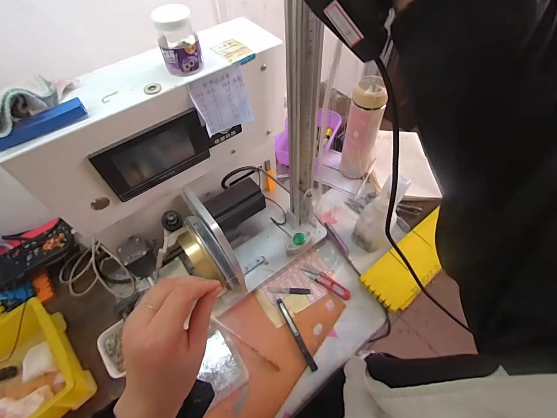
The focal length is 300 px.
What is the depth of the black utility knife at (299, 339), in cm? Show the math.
Edges: (278, 299), (315, 371)
True span across the line of sight ≈ 13.7 cm
Span in pixels = √((315 - 278)² + (371 - 299)²) = 81 px
Distance from the camera = focal length · true span / span in pixels = 300 · 13.7 / 81 = 50.7 cm
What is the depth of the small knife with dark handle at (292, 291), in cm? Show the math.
Edges: (267, 289), (310, 291)
True span across the line of sight ≈ 8.0 cm
Span in pixels = √((310 - 267)² + (291 - 289)²) = 43 px
Distance from the camera = focal length · true span / span in pixels = 300 · 8.0 / 43 = 55.8 cm
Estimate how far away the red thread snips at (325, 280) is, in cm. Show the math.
Edges: (303, 266), (350, 297)
True span across the line of sight ≈ 10.7 cm
Span in pixels = √((350 - 303)² + (297 - 266)²) = 56 px
Distance from the camera = focal length · true span / span in pixels = 300 · 10.7 / 56 = 57.3 cm
